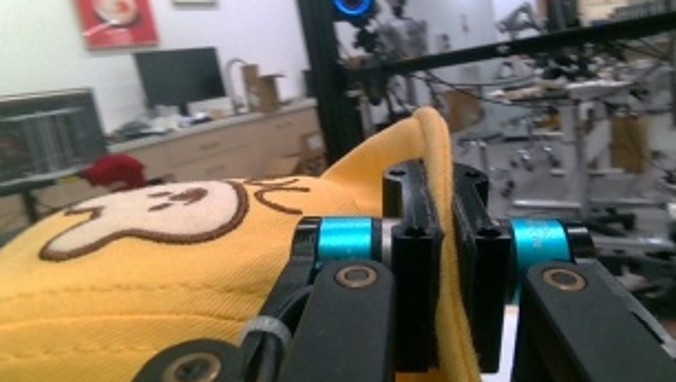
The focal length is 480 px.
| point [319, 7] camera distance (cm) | 142.8 |
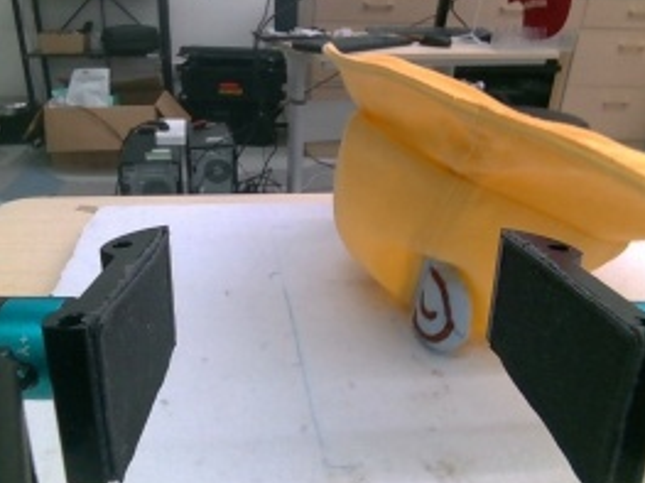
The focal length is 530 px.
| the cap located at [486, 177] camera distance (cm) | 21.1 |
